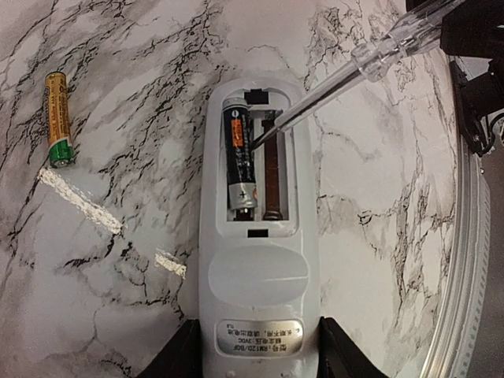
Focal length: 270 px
Prompt: What lateral and vertical jog brings the TCP onto the line toward the white remote control at [256, 276] in centimeters?
Response: Slide 0.1 cm to the left and 2.8 cm up.

Prompt: Find the depth of the metal rail at [465, 236]. (in centimeters)
Response: Maybe 22.4 cm.

Prompt: Give the lateral move that would center the gripper on the metal rail at [465, 236]. (in centimeters)
Response: 22.3 cm to the right.

Prompt: How far back from the lens is the white remote control at [256, 276] in centimeters?
Response: Its depth is about 8.4 cm.

